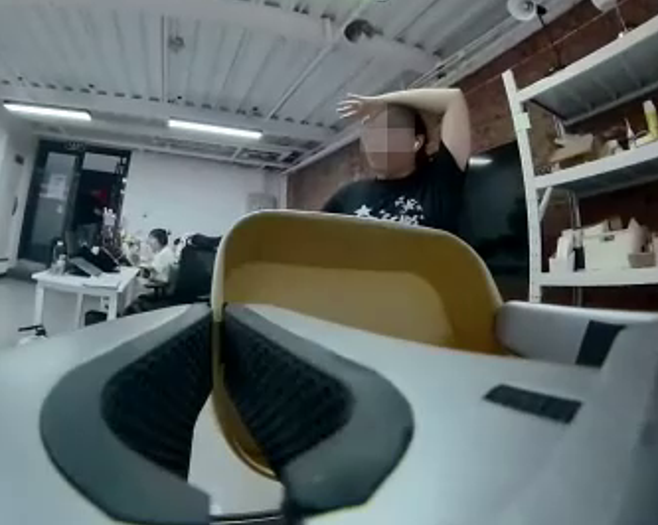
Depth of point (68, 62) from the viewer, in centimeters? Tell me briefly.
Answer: From the viewpoint of this photo, point (68, 62) is 177.9 centimeters away.
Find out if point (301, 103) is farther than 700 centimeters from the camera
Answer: No
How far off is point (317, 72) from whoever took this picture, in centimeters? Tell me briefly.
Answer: From the lens, point (317, 72) is about 266.4 centimeters away.
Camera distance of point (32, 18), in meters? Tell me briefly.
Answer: Point (32, 18) appears at a camera distance of 1.058 meters.
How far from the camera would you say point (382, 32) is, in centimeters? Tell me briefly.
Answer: Looking through the camera, point (382, 32) is about 212.8 centimeters away.
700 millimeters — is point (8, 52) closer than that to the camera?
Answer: No
